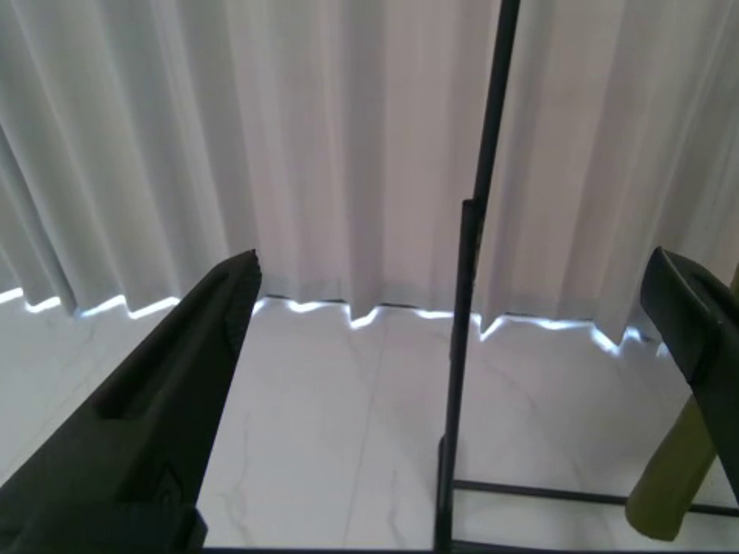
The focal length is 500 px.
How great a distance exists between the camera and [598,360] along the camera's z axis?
147.2 centimetres

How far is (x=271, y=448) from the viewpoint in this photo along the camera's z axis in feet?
4.119

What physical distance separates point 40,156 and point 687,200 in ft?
5.896

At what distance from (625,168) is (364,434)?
100.6 cm

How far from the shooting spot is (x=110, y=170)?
147.3cm

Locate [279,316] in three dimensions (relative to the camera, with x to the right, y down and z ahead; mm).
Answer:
(-290, 130, 1670)

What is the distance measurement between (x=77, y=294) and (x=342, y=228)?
0.913 metres

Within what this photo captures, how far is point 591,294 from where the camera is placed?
1.583 m

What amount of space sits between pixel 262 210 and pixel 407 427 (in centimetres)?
77.4

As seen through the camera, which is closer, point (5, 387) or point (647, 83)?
point (647, 83)

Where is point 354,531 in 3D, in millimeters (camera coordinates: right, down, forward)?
(-29, 547, 1070)

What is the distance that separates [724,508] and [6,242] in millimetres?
2087

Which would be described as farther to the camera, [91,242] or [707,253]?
[91,242]

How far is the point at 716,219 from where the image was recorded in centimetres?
128.1

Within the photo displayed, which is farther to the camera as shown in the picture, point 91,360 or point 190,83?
point 91,360

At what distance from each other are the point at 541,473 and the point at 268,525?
25.10 inches

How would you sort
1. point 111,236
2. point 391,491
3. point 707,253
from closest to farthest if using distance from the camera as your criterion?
point 391,491
point 707,253
point 111,236

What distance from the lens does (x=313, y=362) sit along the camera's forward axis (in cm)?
149.6

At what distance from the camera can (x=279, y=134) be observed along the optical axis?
1390 millimetres

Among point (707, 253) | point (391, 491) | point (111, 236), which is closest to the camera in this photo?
point (391, 491)

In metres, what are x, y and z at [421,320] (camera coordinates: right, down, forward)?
(0.172, 0.145, 1.635)

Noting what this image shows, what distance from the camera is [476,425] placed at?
4.262 ft

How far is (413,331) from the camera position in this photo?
1590 mm
